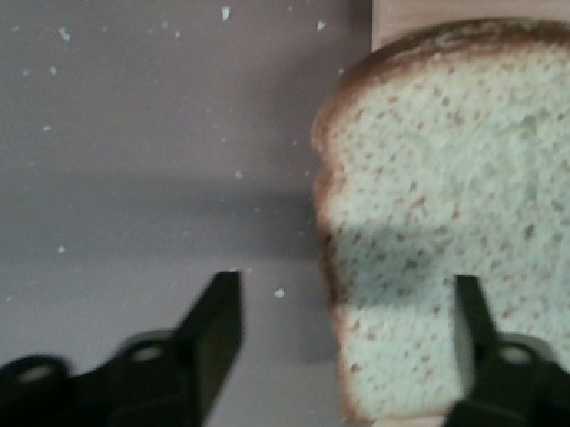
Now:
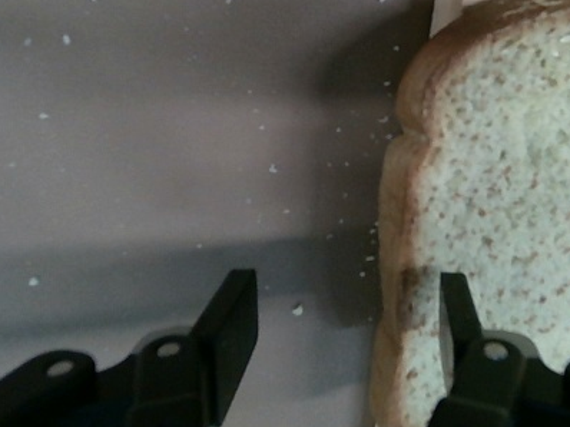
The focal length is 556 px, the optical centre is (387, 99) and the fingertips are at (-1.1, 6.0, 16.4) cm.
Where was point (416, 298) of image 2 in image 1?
[347, 305]
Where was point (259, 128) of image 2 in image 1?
[221, 140]
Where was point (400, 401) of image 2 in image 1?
[347, 389]
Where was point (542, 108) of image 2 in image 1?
[464, 141]
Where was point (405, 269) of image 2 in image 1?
[330, 281]
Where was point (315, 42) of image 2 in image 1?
[263, 65]
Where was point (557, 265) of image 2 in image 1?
[498, 291]
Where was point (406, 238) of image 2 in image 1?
[324, 255]
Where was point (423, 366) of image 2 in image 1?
[365, 362]
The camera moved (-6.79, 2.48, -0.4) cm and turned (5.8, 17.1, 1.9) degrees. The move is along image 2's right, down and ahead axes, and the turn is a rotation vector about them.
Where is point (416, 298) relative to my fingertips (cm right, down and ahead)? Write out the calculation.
Same point in image 1: (347, 305)
Lens distortion: small
Without the rotation = (347, 305) rotated by (-5.8, -17.1, -1.9) degrees = (174, 394)
Parallax in x = 174 - 416 = -242 px
Pixels from centre = 174 - 387 = -213 px
Depth = (focal length * move right - pixels from centre * move ahead) / parallax = (556 * (-6.79) - (-213) * (-0.4)) / (-242) = (-3775.24 - 85.2) / (-242) = -3860.44 / (-242) = 16.0 cm
Right of the camera = (x - centre x) * depth / focal length = (416 - 387) * 16.0 / 556 = 0.8 cm
Down from the camera = (y - centre y) * depth / focal length = (298 - 99) * 16.0 / 556 = 5.7 cm
Offset = (right, down, depth) - fingertips = (0.8, 5.7, 16.0) - (-1.1, 6.0, 16.4) = (1.9, -0.3, -0.4) cm
Between the fingers? yes
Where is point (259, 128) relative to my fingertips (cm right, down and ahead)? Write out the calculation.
Same point in image 1: (221, 140)
Lens distortion: small
Without the rotation = (221, 140) rotated by (-5.8, -17.1, -1.9) degrees = (14, 218)
Parallax in x = 14 - 259 = -245 px
Pixels from centre = 14 - 387 = -373 px
Depth = (focal length * move right - pixels from centre * move ahead) / parallax = (556 * (-6.79) - (-373) * (-0.4)) / (-245) = (-3775.24 - 149.2) / (-245) = -3924.44 / (-245) = 16.0 cm
Right of the camera = (x - centre x) * depth / focal length = (259 - 387) * 16.0 / 556 = -3.7 cm
Down from the camera = (y - centre y) * depth / focal length = (128 - 99) * 16.0 / 556 = 0.8 cm
Offset = (right, down, depth) - fingertips = (-3.7, 0.8, 16.0) - (-1.1, 6.0, 16.4) = (-2.6, -5.2, -0.4) cm
Between the fingers? no
